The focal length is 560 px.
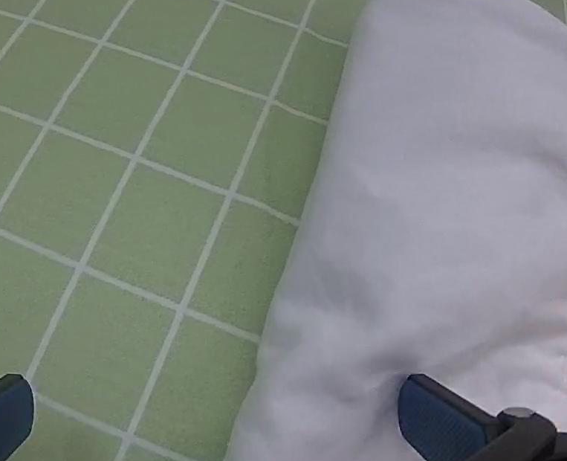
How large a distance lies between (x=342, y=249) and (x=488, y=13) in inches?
4.06

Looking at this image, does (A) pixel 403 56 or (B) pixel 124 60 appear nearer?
(A) pixel 403 56

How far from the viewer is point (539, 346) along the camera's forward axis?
0.508 feet

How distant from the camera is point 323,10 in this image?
249 mm

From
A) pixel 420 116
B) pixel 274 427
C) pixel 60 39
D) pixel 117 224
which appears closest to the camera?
pixel 274 427

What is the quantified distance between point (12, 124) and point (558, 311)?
7.95 inches

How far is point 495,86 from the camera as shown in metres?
0.164

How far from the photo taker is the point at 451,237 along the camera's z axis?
0.150m

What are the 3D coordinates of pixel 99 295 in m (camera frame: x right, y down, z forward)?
(-0.061, 0.022, 0.176)

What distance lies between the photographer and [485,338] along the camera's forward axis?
0.480ft

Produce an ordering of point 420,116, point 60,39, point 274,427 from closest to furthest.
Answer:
point 274,427, point 420,116, point 60,39

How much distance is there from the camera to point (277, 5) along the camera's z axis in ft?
0.797

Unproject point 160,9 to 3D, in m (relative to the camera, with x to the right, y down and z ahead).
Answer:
(-0.053, -0.099, 0.228)

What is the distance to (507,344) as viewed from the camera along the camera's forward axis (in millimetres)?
150

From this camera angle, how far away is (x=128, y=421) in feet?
0.533

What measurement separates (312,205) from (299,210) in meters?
0.038

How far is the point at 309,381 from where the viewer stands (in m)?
0.141

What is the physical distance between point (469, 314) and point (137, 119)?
13.8 centimetres

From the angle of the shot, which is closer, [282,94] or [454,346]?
[454,346]

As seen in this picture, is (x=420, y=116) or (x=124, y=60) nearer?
(x=420, y=116)

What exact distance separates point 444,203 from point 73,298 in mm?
121

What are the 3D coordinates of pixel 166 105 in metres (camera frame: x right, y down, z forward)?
(-0.045, -0.049, 0.209)

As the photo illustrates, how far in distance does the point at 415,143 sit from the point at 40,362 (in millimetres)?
136
